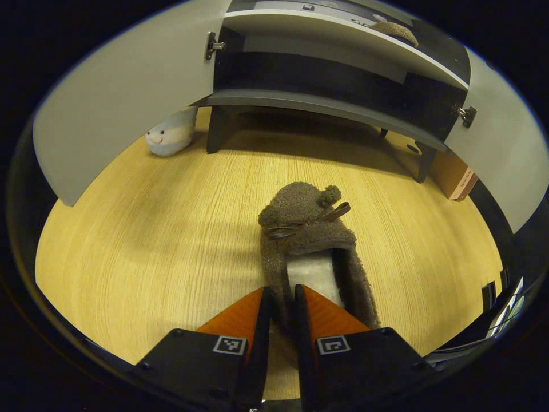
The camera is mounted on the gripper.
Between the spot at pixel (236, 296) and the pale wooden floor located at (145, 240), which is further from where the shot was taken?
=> the pale wooden floor located at (145, 240)
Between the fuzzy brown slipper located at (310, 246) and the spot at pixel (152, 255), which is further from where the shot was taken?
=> the spot at pixel (152, 255)
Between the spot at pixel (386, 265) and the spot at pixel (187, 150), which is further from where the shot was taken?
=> the spot at pixel (187, 150)
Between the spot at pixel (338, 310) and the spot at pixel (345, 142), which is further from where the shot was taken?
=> the spot at pixel (345, 142)
